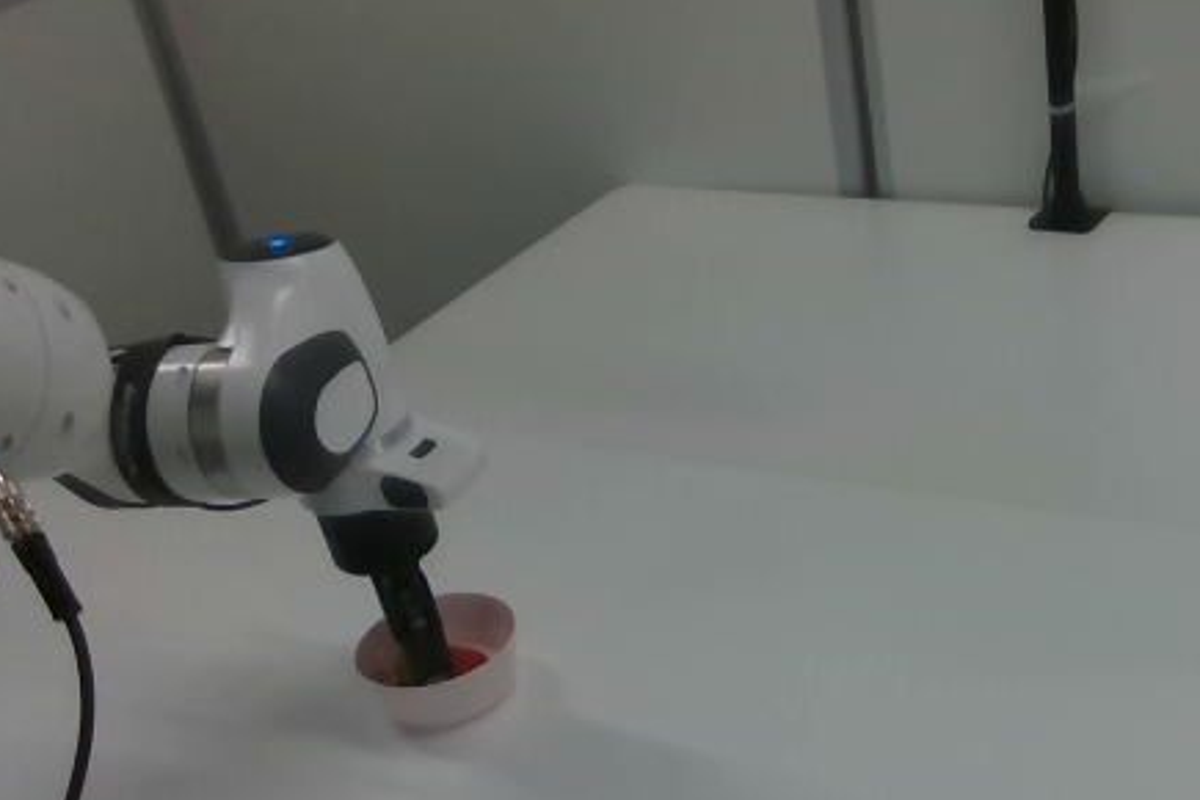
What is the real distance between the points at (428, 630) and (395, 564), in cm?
5.1
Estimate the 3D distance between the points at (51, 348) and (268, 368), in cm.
22.3
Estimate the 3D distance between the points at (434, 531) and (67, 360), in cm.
41.5
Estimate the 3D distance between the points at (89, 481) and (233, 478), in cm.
9.1
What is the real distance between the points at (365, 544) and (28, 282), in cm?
38.9
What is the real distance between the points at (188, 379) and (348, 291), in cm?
12.1
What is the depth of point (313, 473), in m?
1.01
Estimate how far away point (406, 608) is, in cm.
115.8
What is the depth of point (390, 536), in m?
1.14
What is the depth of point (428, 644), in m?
1.17
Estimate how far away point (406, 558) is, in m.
1.16
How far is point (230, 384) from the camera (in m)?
0.98
